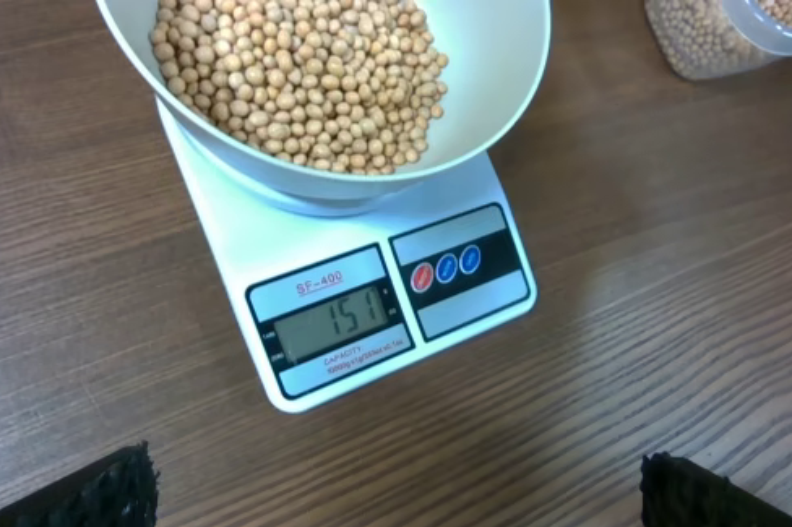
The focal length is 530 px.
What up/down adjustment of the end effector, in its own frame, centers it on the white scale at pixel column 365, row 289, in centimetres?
3.9 centimetres down
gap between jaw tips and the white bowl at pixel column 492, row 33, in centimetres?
21.3 centimetres
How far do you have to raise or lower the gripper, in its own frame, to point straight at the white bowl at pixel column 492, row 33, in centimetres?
7.4 centimetres up
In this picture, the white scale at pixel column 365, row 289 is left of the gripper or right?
left
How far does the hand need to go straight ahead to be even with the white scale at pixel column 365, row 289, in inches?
6.3 inches
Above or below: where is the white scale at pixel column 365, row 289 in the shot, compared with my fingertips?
above
